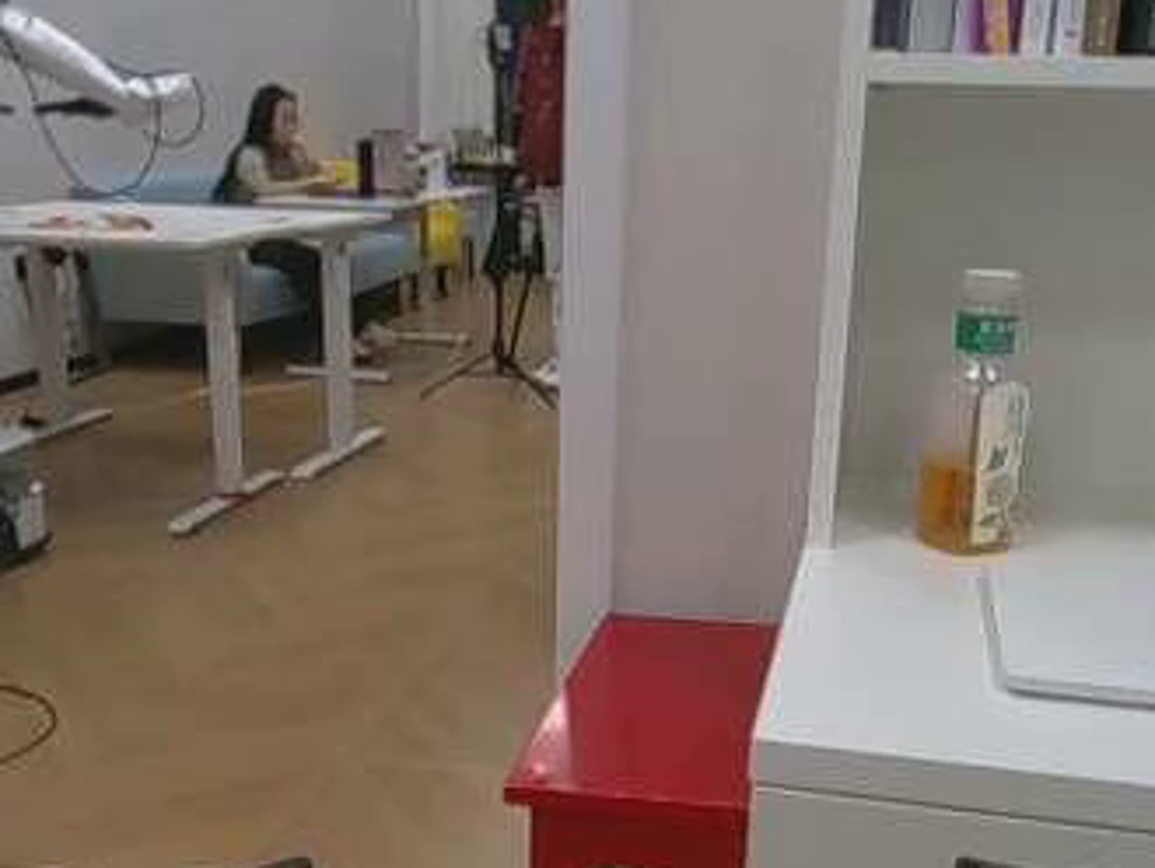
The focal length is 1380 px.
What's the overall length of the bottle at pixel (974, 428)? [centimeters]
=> That's around 19.7 centimeters.
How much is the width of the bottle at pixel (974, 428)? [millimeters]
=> It measures about 65 millimeters.
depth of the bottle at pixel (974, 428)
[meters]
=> The depth is 0.967 meters.
